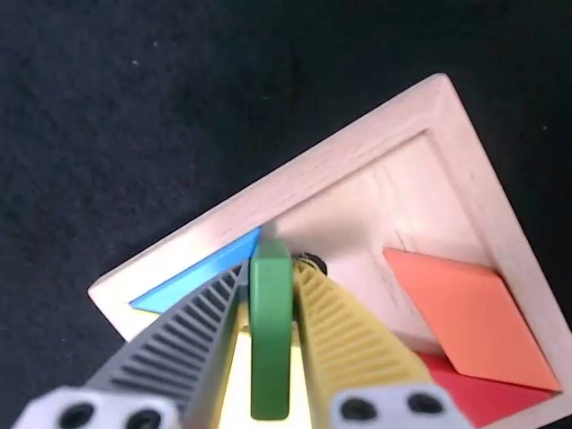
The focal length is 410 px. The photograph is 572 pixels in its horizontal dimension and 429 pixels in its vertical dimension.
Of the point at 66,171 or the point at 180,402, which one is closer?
the point at 180,402

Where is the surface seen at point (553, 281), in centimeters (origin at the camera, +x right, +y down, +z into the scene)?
(7.8, 2.0, 12.2)

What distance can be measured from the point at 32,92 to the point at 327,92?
3.06 inches

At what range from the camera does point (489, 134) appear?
0.11m

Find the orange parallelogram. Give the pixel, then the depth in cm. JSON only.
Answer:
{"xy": [475, 314], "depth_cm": 12.3}

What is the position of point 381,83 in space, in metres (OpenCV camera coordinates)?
(0.024, -0.033, 0.103)

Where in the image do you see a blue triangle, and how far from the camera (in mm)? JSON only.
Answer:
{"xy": [201, 273], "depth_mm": 121}

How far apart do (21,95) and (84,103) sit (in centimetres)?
1.7

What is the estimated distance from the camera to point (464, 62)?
0.331 feet

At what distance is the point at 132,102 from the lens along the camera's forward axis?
106 millimetres

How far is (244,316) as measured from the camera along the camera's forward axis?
0.373ft

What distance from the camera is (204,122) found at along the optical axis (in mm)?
107

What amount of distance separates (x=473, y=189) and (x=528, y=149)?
0.02 meters

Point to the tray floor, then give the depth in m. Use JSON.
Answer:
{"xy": [376, 210], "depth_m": 0.118}

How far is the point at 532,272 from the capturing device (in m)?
0.12

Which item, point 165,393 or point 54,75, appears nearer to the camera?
point 165,393

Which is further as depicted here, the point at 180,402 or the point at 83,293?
the point at 83,293

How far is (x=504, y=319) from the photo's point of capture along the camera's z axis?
12.3 centimetres

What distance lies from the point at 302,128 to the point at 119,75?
0.05m

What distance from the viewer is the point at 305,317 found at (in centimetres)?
10.2
